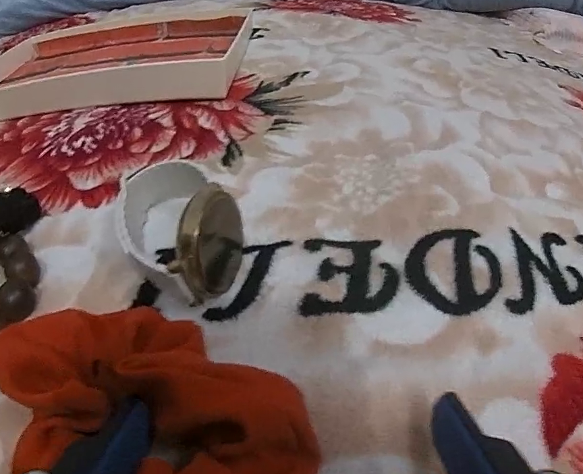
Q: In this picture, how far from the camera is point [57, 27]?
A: Roughly 25.7 in from the viewpoint.
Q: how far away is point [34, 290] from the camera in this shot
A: Its depth is about 6.6 in.
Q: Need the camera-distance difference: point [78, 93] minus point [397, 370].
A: by 6.7 in
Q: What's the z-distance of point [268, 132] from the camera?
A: The depth is 11.1 in.
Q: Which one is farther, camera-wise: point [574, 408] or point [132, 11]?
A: Point [132, 11] is the more distant one.
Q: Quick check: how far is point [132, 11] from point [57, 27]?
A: Approximately 6.1 in.
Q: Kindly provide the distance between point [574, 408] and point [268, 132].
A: It's about 9.6 in.
